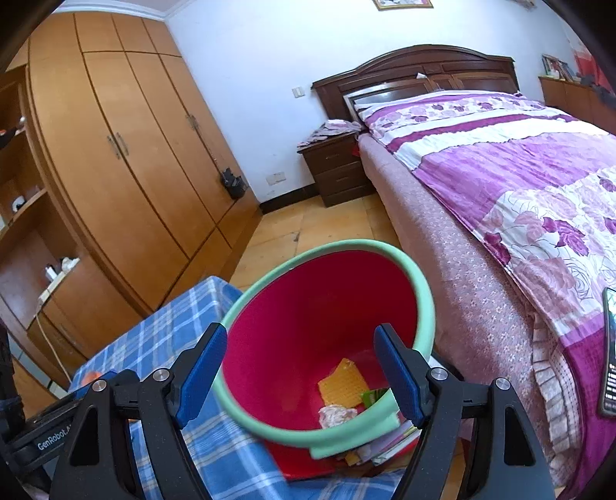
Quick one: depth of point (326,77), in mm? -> 1499 mm
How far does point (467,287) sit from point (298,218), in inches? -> 66.6 in
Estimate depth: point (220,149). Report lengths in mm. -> 1754 mm
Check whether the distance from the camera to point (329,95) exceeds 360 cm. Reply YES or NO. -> NO
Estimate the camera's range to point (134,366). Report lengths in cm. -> 33.3 cm
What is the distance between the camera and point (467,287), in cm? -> 32.8 cm
